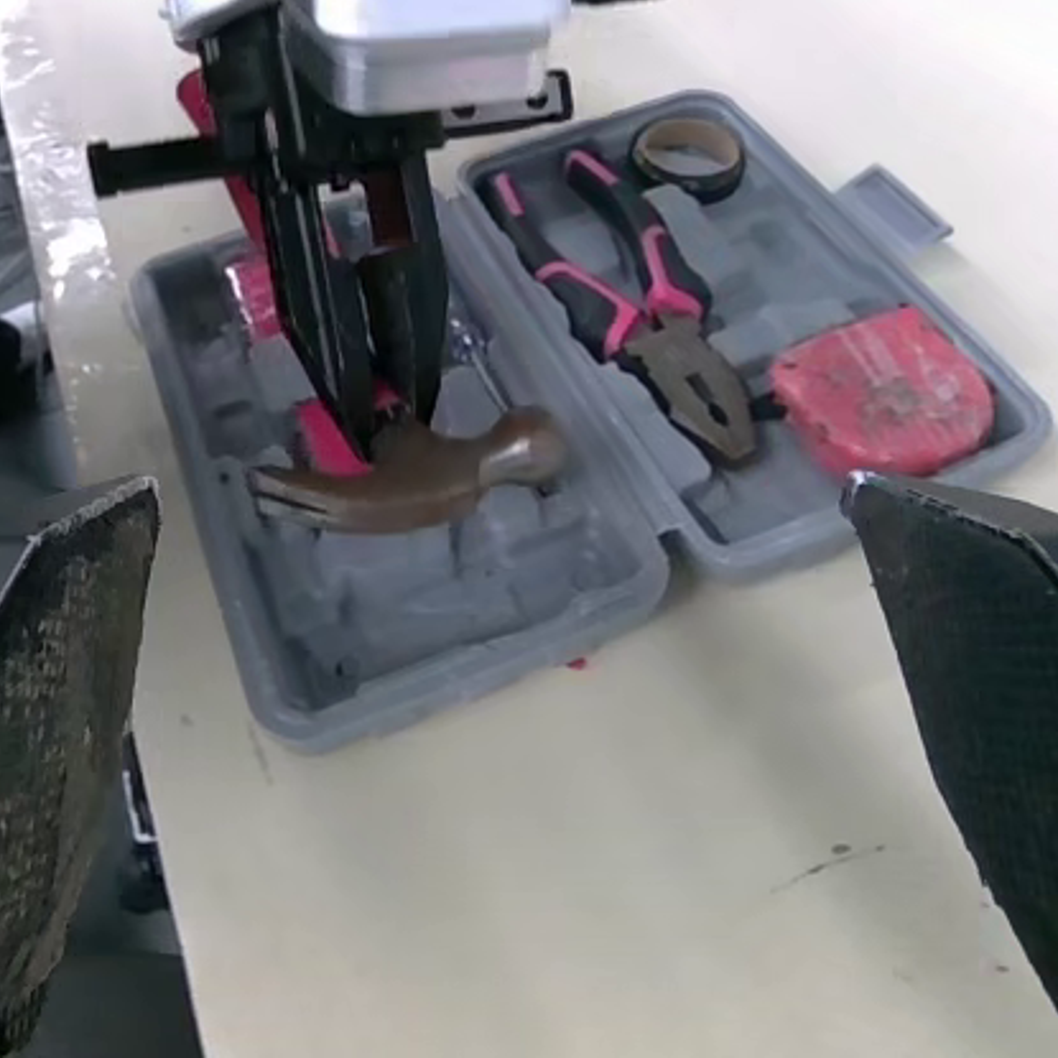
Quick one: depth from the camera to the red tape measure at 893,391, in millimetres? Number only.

290

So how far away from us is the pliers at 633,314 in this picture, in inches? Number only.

12.7

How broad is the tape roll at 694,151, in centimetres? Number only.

4.3

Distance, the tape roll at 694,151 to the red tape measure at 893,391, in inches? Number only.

5.3

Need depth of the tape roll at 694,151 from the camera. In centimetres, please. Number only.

37.8

